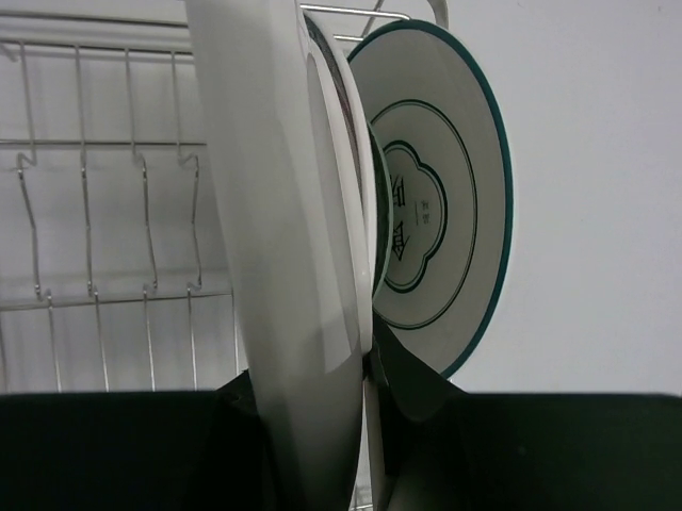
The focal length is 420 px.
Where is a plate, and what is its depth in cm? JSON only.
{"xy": [429, 103], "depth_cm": 21.3}
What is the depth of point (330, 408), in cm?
7.5
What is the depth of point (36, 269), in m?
0.298
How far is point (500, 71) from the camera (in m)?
0.371
